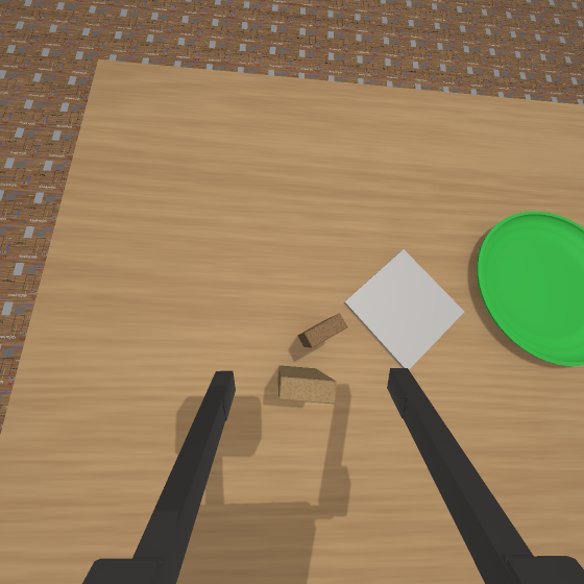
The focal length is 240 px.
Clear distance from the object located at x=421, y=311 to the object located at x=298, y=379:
71 mm
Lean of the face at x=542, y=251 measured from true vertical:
90°
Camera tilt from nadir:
13°
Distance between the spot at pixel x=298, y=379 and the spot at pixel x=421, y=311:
178 mm
